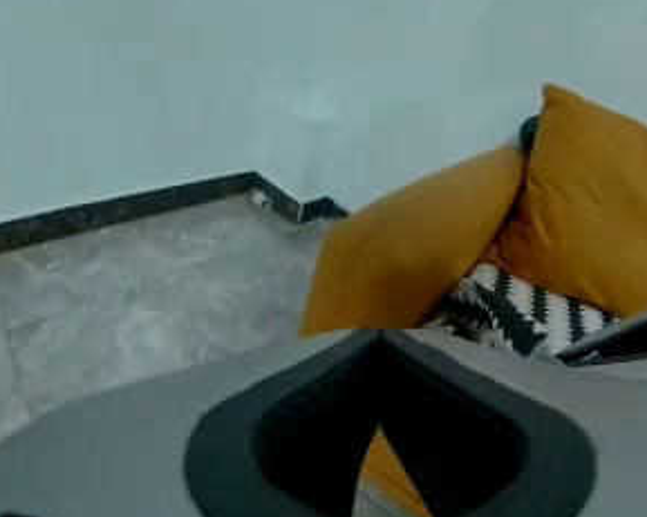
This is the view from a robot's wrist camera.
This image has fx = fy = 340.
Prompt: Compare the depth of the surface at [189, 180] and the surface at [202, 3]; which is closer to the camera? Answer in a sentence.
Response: Comparing the surface at [189, 180] and the surface at [202, 3], the smaller distance from the camera belongs to the surface at [202, 3].

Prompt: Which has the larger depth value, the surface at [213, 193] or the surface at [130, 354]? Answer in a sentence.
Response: Between the surface at [213, 193] and the surface at [130, 354], the more distant from the lens is the surface at [213, 193].

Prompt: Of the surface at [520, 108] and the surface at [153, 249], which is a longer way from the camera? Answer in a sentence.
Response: Of the surface at [520, 108] and the surface at [153, 249], the one farther from the camera is the surface at [153, 249].

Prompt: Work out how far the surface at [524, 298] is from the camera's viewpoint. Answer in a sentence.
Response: The estimated depth of the surface at [524, 298] from the camera is 50.2cm.

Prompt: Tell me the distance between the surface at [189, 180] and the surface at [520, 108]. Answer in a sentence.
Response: The surface at [189, 180] and the surface at [520, 108] are 103.2cm apart.

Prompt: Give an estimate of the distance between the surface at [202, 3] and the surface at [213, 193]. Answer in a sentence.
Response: In the real scene, the surface at [202, 3] and the surface at [213, 193] are separated by 65.3cm, point to point.

